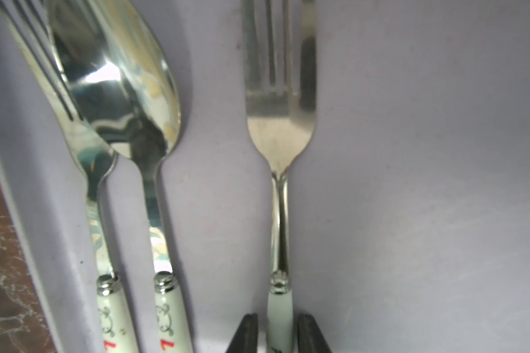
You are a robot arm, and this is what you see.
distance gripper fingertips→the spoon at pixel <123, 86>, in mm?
99
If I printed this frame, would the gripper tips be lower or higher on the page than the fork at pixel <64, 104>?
lower
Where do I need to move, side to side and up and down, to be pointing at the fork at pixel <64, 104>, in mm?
81 to the left, 79 up
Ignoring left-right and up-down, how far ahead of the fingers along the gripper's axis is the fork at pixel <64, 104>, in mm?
27
